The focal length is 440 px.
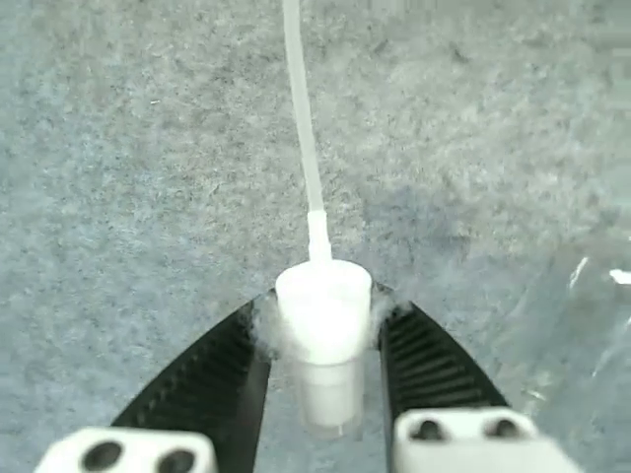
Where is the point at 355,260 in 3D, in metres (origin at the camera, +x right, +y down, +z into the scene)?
(0.018, 0.012, 0.206)

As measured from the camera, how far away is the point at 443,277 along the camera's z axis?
208 mm

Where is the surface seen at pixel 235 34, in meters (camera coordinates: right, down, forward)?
(-0.031, -0.076, 0.170)

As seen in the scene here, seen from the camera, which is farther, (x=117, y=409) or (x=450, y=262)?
(x=117, y=409)

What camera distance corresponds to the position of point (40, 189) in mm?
196

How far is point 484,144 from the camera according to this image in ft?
0.604

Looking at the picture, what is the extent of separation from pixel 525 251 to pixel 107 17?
199 mm

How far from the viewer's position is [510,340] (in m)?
0.221

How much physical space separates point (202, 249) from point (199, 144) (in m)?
0.049

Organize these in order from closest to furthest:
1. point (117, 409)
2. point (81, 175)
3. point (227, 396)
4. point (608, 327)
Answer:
1. point (227, 396)
2. point (81, 175)
3. point (608, 327)
4. point (117, 409)

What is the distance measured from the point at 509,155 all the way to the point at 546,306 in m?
0.079

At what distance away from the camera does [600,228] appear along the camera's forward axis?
7.75 inches

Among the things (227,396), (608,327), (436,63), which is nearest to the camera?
(227,396)

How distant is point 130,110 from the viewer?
18.2 centimetres

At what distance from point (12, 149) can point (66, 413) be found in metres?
0.145

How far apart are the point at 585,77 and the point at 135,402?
189mm

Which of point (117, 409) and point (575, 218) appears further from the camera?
point (117, 409)

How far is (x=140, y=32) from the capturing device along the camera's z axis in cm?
17.1

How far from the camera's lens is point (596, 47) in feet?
0.554

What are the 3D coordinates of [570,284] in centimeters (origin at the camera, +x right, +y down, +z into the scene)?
(11.9, 2.3, 20.8)

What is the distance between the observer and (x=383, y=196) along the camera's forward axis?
0.635 ft

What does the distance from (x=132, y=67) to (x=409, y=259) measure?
5.59 inches

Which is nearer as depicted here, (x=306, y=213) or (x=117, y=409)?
(x=306, y=213)
